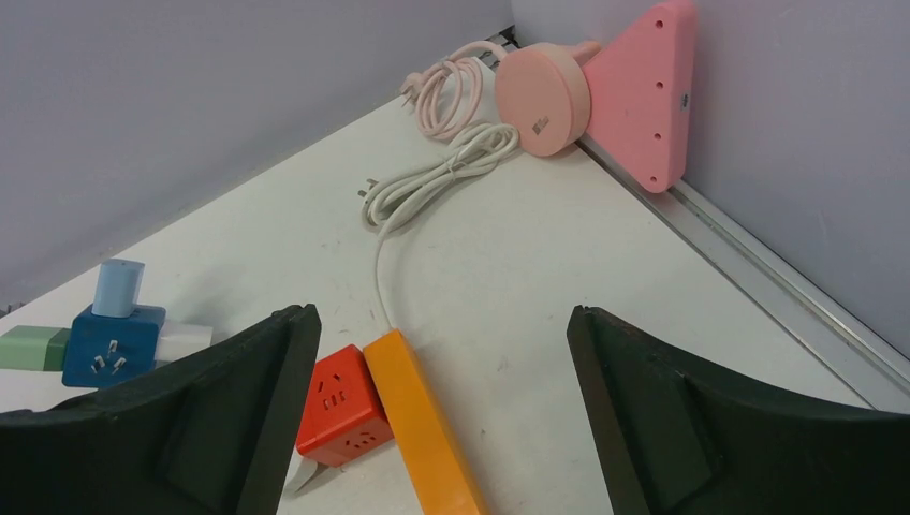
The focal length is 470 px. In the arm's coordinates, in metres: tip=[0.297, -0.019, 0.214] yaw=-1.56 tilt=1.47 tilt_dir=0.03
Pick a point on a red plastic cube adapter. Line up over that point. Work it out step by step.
Red plastic cube adapter: at (343, 418)
Where the gripper would land: (527, 453)
Gap right in the picture ≈ -0.115 m
Gap up in the picture ≈ 0.016 m
Picture right, in the arm's axes = (cos(yaw), sin(yaw)) = (cos(-1.56), sin(-1.56)) = (0.011, -1.000)
Picture up, in the arm's axes = (-sin(yaw), cos(yaw)) = (1.000, 0.011)
Move = gap right · picture right + gap up · picture up = -0.115 · (0.011, -1.000) + 0.016 · (1.000, 0.011) = (0.015, 0.115) m
New position = tip + move = (0.297, -0.019) + (0.015, 0.115) = (0.312, 0.096) m
Distance to move = √(0.015² + 0.115²) = 0.116 m
Lined up already (within 0.02 m)? 0.116 ≥ 0.02, so no
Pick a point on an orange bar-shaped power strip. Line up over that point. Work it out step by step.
Orange bar-shaped power strip: at (424, 429)
Where the gripper would land: (527, 453)
Gap right in the picture ≈ -0.061 m
Gap up in the picture ≈ 0.008 m
Picture right, in the arm's axes = (cos(yaw), sin(yaw)) = (cos(-1.56), sin(-1.56)) = (0.011, -1.000)
Picture up, in the arm's axes = (-sin(yaw), cos(yaw)) = (1.000, 0.011)
Move = gap right · picture right + gap up · picture up = -0.061 · (0.011, -1.000) + 0.008 · (1.000, 0.011) = (0.007, 0.061) m
New position = tip + move = (0.297, -0.019) + (0.007, 0.061) = (0.304, 0.042) m
Distance to move = √(0.007² + 0.061²) = 0.061 m
Lined up already (within 0.02 m)? 0.061 ≥ 0.02, so no
